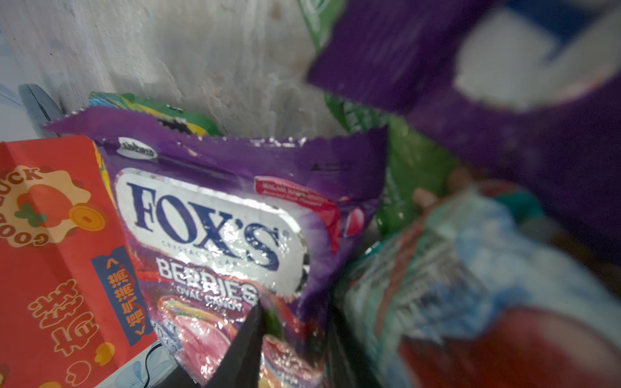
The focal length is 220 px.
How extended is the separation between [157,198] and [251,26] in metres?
0.071

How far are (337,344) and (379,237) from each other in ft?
0.117

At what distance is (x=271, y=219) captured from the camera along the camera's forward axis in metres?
0.067

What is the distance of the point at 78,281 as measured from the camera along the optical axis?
0.620 feet

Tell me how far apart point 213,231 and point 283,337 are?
4.4 centimetres

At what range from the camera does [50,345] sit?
174 millimetres

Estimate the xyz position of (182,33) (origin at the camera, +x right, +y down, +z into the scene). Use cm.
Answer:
(-5.2, -7.1, 10.3)

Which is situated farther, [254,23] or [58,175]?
[58,175]

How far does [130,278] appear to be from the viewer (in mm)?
206

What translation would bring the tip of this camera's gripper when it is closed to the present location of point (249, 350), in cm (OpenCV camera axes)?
(-1.2, -0.6, -2.8)

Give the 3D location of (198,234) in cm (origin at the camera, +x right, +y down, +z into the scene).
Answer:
(-3.6, 1.4, 8.3)

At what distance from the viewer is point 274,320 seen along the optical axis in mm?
79

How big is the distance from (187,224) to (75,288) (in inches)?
7.56

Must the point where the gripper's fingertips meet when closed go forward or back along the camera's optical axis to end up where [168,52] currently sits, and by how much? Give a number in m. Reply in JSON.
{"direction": "forward", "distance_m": 0.021}

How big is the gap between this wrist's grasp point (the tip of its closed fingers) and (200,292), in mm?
41

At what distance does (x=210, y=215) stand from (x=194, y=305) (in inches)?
1.96

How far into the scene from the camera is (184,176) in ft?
0.260

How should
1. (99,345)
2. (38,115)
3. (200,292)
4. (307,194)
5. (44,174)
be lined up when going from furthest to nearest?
1. (38,115)
2. (99,345)
3. (44,174)
4. (200,292)
5. (307,194)

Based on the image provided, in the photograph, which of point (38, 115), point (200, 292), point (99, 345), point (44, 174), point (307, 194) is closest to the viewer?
point (307, 194)

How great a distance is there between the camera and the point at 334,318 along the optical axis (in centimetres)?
8.1

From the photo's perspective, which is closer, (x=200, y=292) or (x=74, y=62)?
(x=200, y=292)

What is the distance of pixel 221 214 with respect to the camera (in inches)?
2.94

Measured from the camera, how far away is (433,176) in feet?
0.198

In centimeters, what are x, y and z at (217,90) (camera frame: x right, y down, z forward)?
(-3.6, -4.6, 10.3)

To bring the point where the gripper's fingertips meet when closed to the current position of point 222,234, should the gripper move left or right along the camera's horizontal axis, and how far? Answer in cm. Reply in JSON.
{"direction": "left", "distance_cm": 2.5}

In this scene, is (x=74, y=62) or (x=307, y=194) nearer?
(x=307, y=194)

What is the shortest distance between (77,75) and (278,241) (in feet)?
0.945
